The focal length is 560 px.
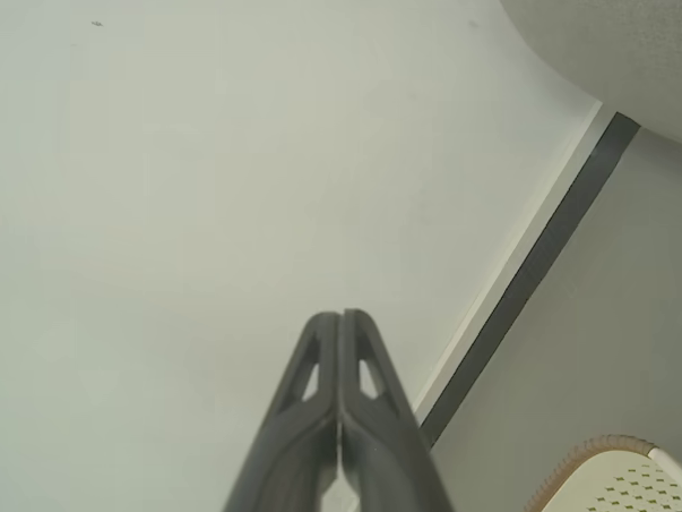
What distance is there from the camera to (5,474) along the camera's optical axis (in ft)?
2.345

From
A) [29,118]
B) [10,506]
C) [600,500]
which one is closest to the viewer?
[600,500]

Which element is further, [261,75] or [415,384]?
[415,384]

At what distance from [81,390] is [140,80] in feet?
1.252

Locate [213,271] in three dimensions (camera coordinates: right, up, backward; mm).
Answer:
(-151, -19, -655)

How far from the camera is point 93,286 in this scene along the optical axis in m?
0.638

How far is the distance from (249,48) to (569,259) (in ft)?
1.499

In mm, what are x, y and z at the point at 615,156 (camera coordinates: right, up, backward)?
(335, 121, -674)

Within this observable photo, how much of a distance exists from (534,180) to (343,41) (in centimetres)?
28.0

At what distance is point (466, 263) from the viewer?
0.705 metres

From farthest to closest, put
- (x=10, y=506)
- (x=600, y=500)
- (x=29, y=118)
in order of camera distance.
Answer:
(x=10, y=506), (x=29, y=118), (x=600, y=500)

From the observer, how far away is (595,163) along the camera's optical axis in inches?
26.46

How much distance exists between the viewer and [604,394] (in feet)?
1.933

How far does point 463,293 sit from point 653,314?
0.230 meters

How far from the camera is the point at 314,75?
1.935 feet

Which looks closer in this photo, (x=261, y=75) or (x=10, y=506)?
(x=261, y=75)

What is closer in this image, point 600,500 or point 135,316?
point 600,500

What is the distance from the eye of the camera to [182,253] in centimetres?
64.0

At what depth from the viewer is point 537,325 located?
0.717 meters

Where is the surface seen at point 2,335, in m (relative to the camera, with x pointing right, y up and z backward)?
(-0.395, -0.093, -0.642)

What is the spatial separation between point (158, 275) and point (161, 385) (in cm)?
15.4

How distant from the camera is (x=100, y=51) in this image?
551 millimetres

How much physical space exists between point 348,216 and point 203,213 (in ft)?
0.542
